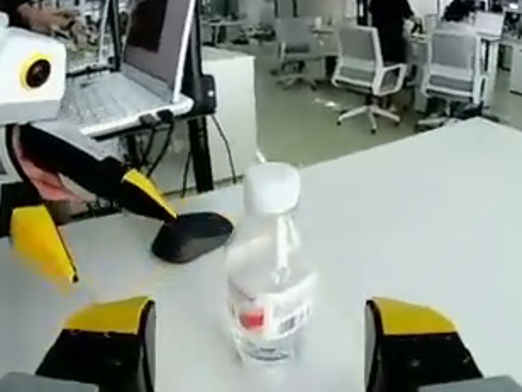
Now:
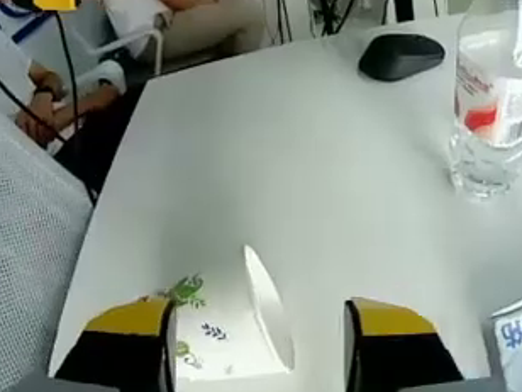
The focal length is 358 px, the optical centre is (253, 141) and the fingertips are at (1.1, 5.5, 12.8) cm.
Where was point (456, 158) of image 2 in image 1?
[240, 342]
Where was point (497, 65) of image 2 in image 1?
[259, 283]
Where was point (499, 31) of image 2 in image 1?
[261, 253]
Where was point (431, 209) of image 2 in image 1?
[223, 386]
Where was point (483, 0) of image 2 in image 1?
[249, 226]
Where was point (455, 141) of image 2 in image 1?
[235, 331]
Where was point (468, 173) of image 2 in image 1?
[253, 353]
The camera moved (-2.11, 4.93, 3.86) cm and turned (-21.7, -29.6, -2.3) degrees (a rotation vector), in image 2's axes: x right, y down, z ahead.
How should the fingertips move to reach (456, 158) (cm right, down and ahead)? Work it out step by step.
Same point in image 1: (240, 342)
Lens distortion: too large to triangulate
Estimated depth ≈ 22.0 cm
Right of the camera ≈ 14.1 cm
Down from the camera ≈ 1.2 cm
From the fingertips = (right, down, depth) - fingertips = (14.1, 1.2, 22.0) - (1.1, 5.5, 12.8) = (13.0, -4.3, 9.2) cm
Would closing now pinch that exact spot? no
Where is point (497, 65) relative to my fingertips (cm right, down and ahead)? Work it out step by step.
Same point in image 1: (259, 283)
Lens distortion: too large to triangulate
Estimated depth ≈ 15.2 cm
Right of the camera ≈ 12.7 cm
Down from the camera ≈ -4.0 cm
From the fingertips = (right, down, depth) - fingertips = (12.7, -4.0, 15.2) - (1.1, 5.5, 12.8) = (11.6, -9.5, 2.4) cm
Would closing now pinch that exact spot? no
